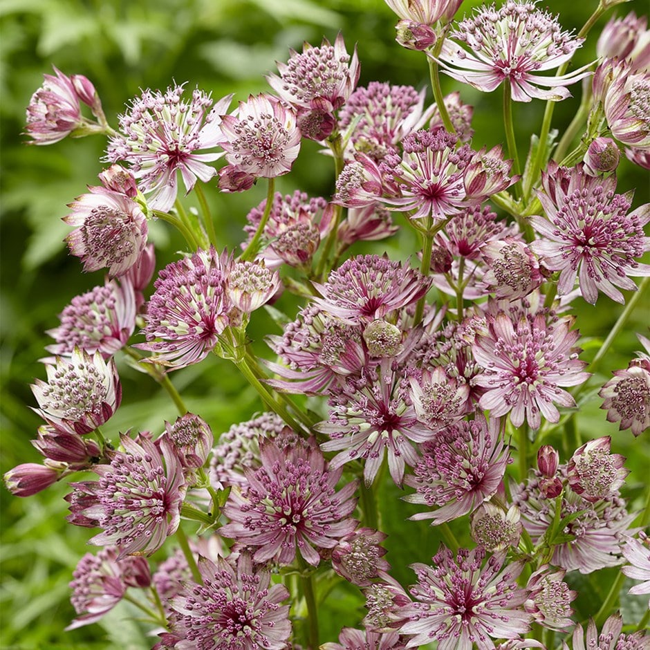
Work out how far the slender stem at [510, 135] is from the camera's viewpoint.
299 mm

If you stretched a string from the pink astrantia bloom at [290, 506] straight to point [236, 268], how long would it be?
55 mm

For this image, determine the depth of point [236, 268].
287 mm

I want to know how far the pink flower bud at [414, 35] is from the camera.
287 mm

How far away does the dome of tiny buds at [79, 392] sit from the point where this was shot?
289 mm

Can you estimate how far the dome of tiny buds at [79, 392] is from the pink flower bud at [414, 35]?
111 mm

